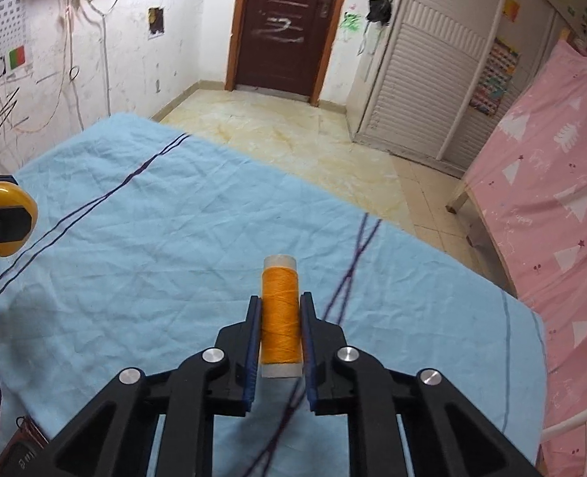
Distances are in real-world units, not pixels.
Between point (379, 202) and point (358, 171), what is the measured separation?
1.003 ft

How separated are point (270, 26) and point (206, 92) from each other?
0.868 m

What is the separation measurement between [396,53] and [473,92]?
0.699 m

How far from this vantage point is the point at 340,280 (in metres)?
0.179

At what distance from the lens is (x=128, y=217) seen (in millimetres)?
174

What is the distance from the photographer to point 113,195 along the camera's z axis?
7.24 inches

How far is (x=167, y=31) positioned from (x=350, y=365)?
2121 millimetres

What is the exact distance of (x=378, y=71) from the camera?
155.9cm

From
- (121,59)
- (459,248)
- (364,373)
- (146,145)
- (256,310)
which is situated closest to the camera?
(364,373)

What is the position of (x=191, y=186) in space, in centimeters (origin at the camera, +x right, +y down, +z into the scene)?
(-8.3, -4.2, 20.7)

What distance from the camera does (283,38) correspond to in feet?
6.319

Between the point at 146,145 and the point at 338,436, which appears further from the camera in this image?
the point at 146,145

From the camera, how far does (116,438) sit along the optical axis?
0.039 m

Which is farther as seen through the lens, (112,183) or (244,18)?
(244,18)

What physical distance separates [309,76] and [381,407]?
2.629 metres

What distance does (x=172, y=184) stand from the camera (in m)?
0.205

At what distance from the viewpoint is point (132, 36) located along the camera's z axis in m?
0.997

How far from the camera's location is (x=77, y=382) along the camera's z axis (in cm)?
9.4

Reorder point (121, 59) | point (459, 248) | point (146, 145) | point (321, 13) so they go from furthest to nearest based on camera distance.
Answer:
point (321, 13), point (459, 248), point (121, 59), point (146, 145)

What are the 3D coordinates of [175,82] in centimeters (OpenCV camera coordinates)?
(-93.5, -125.6, 176.8)

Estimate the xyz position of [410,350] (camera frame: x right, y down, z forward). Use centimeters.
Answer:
(7.7, 7.2, 15.4)

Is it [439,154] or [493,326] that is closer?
[493,326]

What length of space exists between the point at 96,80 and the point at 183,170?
1.283 metres
